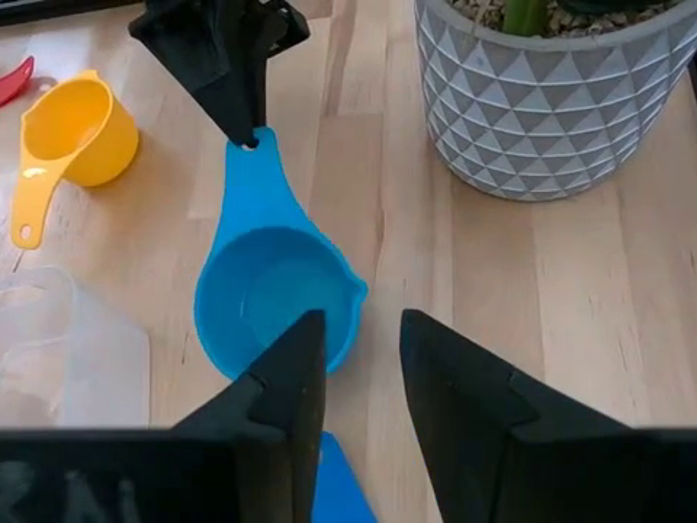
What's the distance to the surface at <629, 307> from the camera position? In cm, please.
approximately 26.0 cm
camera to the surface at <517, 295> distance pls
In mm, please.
approximately 273 mm
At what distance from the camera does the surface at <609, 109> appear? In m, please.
approximately 0.216 m
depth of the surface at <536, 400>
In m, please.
approximately 0.066 m
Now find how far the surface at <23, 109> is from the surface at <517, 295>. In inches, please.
approximately 18.3 in
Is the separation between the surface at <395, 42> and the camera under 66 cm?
yep
